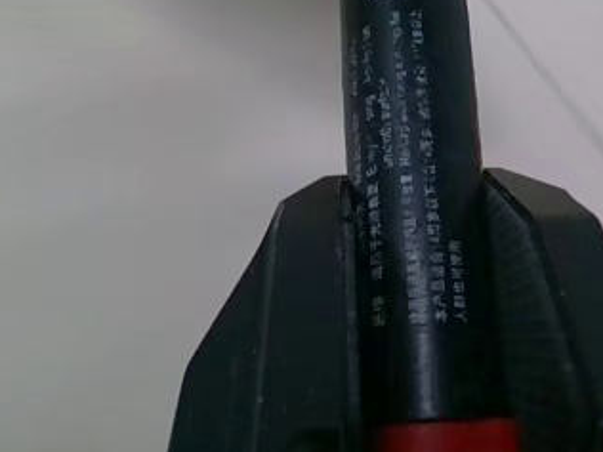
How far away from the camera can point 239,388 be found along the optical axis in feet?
0.210

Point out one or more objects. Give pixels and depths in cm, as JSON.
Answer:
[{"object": "black barrel", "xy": [405, 63], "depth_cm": 9.2}]

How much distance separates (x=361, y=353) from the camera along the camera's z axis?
83mm

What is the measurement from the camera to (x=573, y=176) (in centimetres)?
28.5

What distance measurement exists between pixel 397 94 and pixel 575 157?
22.3 centimetres

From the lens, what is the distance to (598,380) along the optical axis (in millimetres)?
61

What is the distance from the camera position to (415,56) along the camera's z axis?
0.305 feet

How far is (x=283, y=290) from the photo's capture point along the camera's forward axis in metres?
0.071

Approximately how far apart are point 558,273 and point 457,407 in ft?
0.058

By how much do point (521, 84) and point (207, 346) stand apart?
0.870ft

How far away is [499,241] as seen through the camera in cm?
8.4

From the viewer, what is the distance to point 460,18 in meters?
0.098

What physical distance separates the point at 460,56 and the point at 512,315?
1.43 inches

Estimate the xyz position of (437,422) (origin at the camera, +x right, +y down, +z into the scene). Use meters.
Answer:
(0.014, 0.019, 0.076)

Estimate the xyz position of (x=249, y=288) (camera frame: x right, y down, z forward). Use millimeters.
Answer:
(-5, 6, 74)
